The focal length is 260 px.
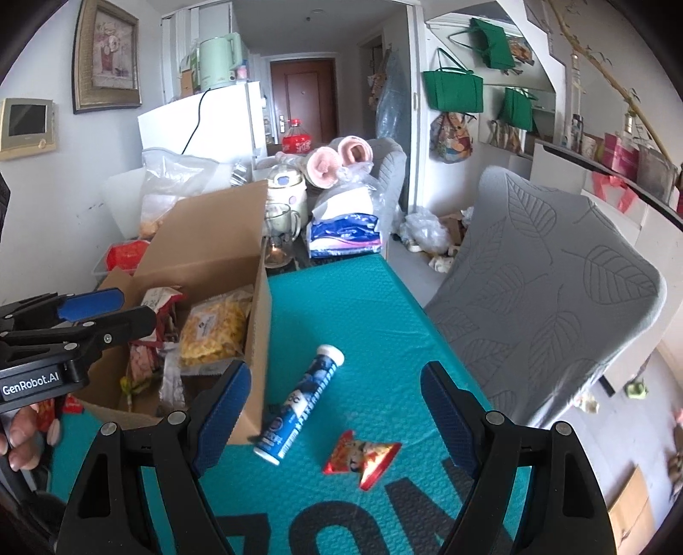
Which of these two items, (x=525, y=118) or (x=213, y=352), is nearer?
(x=213, y=352)

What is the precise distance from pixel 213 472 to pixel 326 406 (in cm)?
14.7

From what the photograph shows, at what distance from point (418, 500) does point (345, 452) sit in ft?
0.289

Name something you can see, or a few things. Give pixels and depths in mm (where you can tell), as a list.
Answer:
- cardboard box (252, 333)
- teal tabletop (363, 308): 388 mm
- blue tube (299, 406): 241 mm
- small red snack packet (363, 459): 185 mm

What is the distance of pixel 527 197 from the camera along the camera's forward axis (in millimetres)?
378

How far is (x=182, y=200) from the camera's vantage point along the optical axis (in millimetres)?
499

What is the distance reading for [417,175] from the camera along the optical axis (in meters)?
1.783

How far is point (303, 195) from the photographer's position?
564 millimetres

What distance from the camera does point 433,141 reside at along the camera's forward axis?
1607 mm

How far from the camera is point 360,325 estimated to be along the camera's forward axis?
1.184 ft

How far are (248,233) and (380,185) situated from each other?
0.967 feet

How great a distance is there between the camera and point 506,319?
0.401 m

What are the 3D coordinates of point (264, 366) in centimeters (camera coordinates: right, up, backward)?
(-8.3, -8.6, -28.6)

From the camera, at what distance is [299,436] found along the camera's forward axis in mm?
239

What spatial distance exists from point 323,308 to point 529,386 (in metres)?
0.369

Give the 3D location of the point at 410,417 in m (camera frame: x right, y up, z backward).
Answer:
(0.079, -0.134, -0.249)

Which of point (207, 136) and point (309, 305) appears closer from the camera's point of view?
point (309, 305)

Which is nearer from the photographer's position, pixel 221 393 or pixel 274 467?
pixel 221 393
